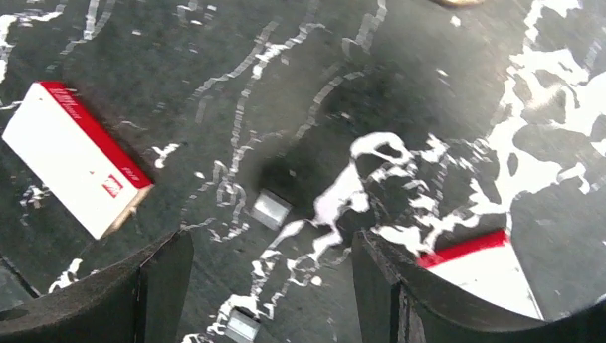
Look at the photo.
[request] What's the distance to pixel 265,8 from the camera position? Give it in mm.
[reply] ~171 mm
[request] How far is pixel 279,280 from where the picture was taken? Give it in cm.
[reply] ~20.1 cm
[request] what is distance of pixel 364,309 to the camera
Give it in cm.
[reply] ~12.4 cm
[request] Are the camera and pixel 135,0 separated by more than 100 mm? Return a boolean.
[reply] True
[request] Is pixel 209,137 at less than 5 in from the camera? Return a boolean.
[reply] False
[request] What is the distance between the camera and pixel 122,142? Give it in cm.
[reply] ~20.4 cm
